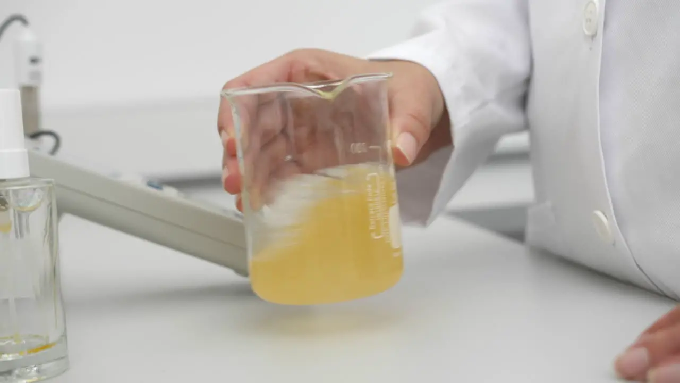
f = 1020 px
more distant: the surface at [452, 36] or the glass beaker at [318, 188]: The surface at [452, 36]
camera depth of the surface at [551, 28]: 54.7 centimeters
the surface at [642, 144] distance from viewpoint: 46.8 centimeters
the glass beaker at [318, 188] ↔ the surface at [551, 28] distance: 19.3 centimeters
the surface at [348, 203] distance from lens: 42.3 centimeters
